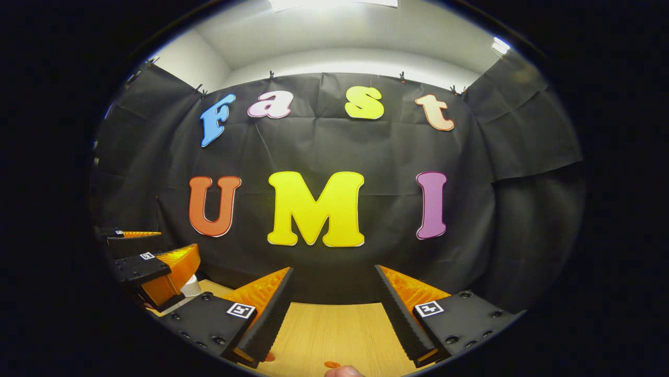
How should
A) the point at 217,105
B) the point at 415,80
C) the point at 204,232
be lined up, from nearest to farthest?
the point at 204,232, the point at 217,105, the point at 415,80

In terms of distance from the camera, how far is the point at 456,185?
1.909 ft

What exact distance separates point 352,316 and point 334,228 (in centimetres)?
43.9

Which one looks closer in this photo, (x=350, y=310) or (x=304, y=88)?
(x=350, y=310)

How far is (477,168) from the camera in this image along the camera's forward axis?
1.947 ft

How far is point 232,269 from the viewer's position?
0.528 m

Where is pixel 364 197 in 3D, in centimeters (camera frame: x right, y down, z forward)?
(9.5, 1.6, 55.6)

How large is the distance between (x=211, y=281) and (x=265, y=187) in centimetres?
66.2

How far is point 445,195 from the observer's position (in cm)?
56.9

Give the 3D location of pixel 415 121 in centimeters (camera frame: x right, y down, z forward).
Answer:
(37.1, -38.3, 64.9)

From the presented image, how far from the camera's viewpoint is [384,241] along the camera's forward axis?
1.778 ft

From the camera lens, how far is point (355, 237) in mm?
543

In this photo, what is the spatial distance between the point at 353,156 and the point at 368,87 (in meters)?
0.479

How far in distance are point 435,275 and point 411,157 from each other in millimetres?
584

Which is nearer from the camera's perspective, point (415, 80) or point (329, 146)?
point (329, 146)

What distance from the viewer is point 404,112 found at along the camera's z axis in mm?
660

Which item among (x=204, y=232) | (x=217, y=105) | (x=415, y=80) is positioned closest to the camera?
(x=204, y=232)

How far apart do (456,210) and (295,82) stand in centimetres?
105.1

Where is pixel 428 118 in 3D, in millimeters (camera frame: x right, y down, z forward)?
(466, -429, 662)

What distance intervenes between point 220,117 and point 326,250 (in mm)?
860

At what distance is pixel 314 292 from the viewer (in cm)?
55.8

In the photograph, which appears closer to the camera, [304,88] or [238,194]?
[238,194]

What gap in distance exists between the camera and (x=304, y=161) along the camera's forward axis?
588 millimetres
